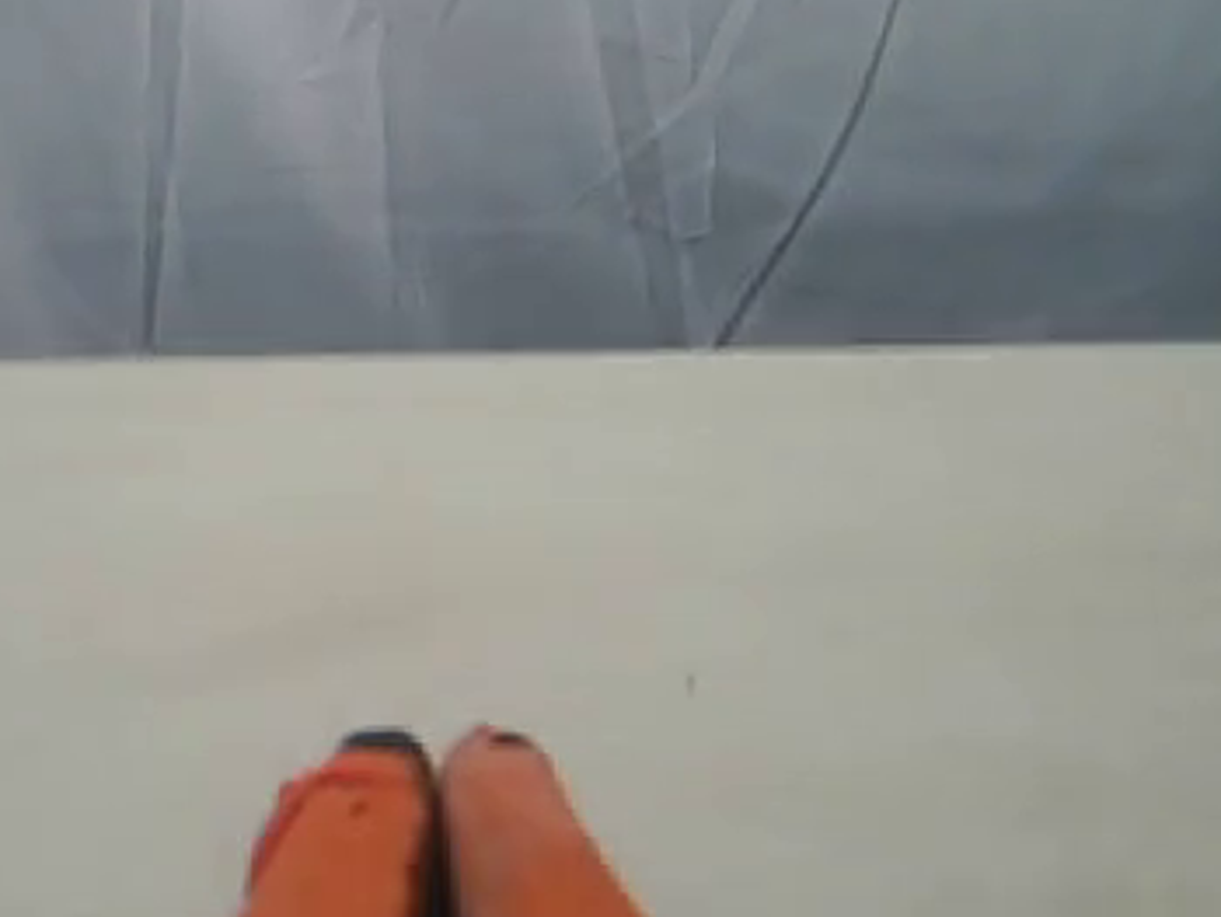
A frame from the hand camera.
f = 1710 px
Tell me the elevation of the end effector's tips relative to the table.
206 mm.
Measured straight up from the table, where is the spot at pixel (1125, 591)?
0 mm.
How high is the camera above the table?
286 mm.
